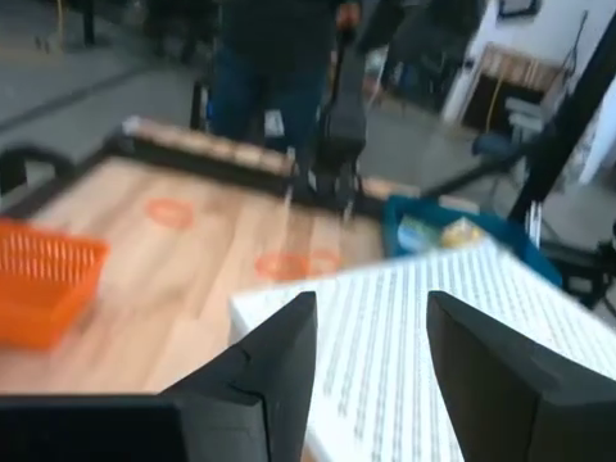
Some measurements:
1. Find the depth of the surface at (511, 295).
Approximately 15.4 inches
2. Relative to the surface at (570, 322), how far back does the surface at (163, 222) sit?
Approximately 9.3 inches
3. Need depth of the surface at (270, 234) from the camera.
Approximately 25.3 inches
4. how far behind the surface at (90, 193), depth-wise, is the surface at (277, 170)?
Approximately 8.0 inches
5. Report the depth value at the surface at (118, 297).
Approximately 18.5 inches
